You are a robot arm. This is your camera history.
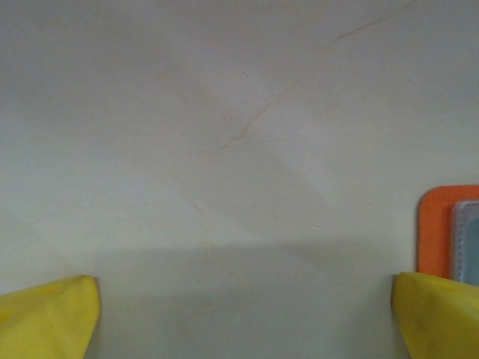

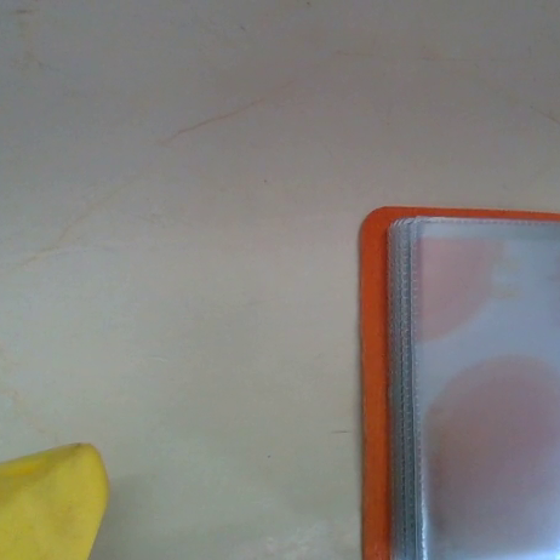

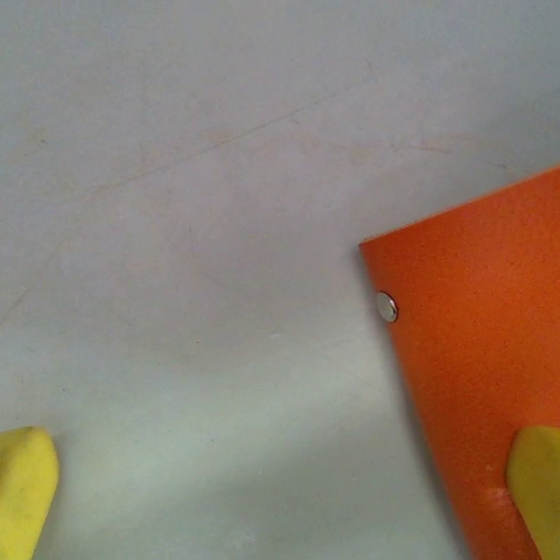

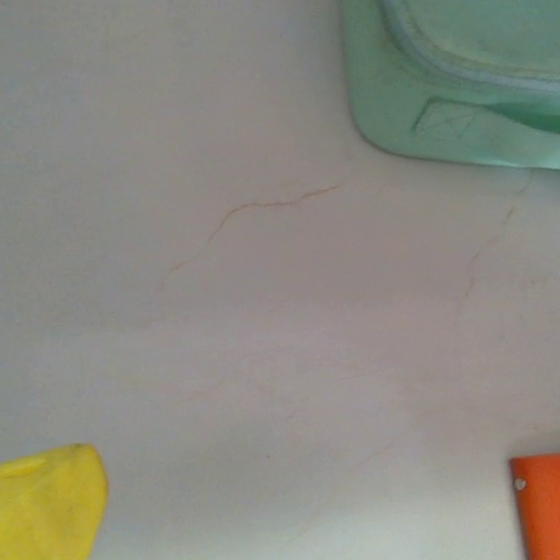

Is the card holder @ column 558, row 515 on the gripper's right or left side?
right
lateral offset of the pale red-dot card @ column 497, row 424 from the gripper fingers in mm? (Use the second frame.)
42 right
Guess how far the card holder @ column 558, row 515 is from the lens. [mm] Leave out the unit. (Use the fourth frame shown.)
262
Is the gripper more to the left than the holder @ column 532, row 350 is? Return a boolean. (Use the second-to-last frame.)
true
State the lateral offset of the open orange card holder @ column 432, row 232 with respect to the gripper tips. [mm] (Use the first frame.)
58 right
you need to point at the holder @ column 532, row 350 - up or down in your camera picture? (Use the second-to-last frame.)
up
